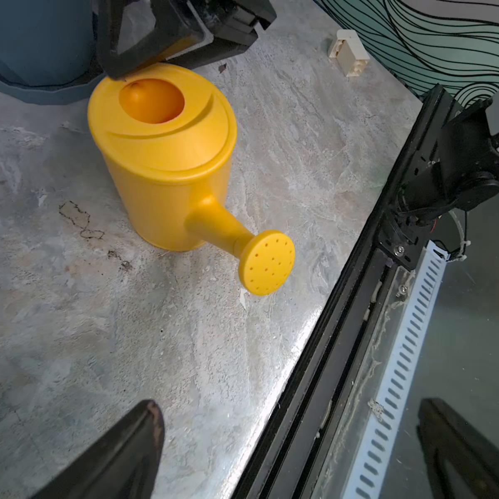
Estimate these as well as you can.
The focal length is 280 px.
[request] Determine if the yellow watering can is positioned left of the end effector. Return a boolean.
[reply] true
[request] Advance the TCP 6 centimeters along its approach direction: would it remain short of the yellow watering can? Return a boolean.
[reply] true
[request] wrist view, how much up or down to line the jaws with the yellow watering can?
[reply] up by 4.8 centimeters
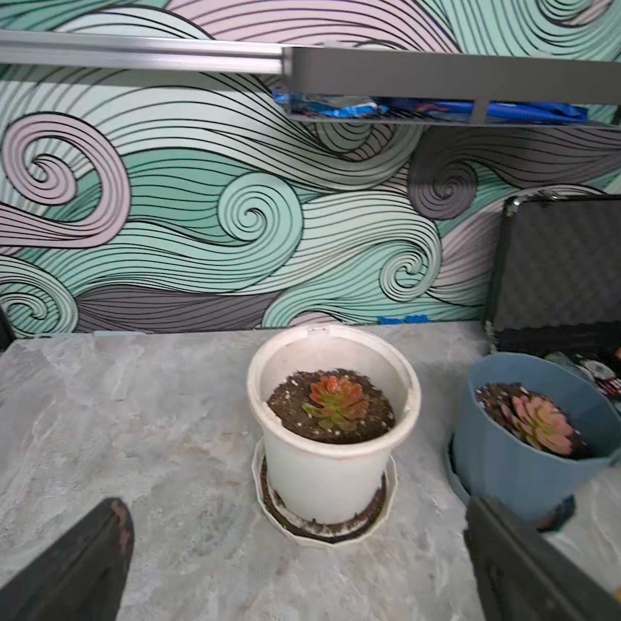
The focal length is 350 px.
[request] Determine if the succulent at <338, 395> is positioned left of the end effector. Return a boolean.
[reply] false
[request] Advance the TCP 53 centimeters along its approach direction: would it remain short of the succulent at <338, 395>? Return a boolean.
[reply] false
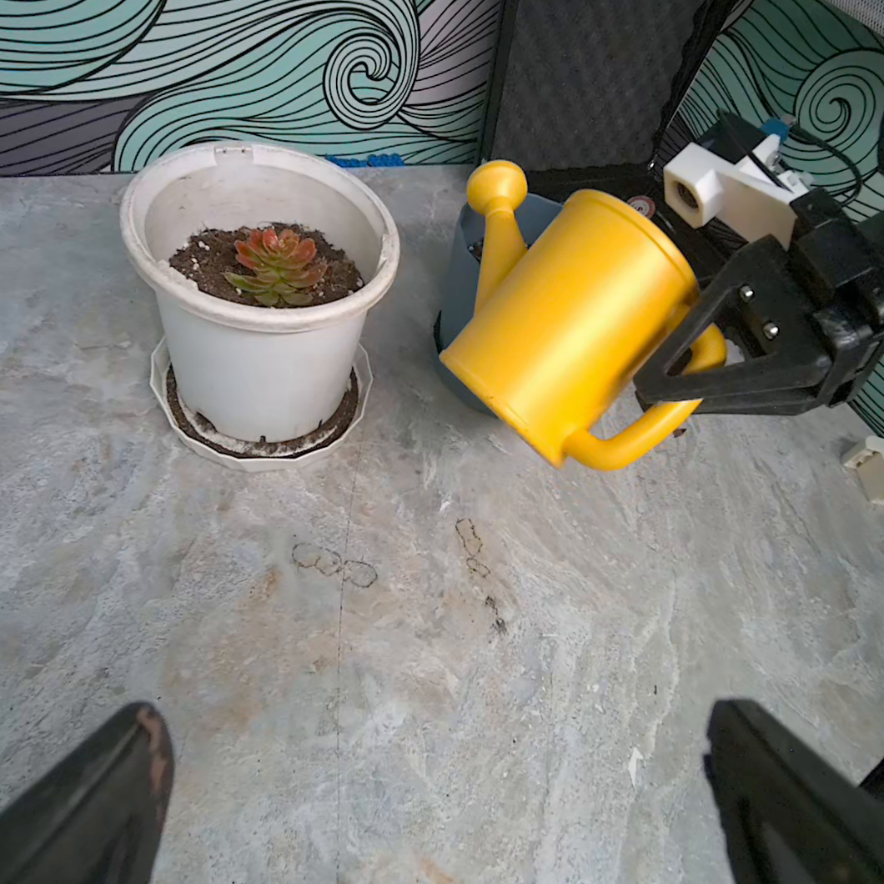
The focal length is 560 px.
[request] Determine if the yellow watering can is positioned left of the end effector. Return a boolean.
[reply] false
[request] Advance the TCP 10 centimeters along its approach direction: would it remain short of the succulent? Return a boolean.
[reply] true
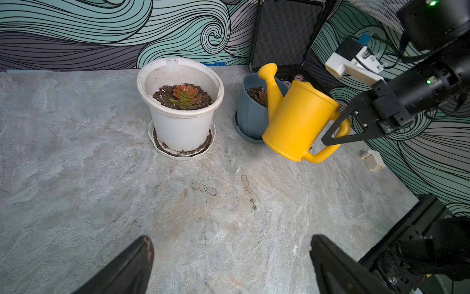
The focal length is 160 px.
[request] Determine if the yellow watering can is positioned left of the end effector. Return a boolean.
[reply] false
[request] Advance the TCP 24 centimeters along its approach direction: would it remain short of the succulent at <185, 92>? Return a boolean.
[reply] true
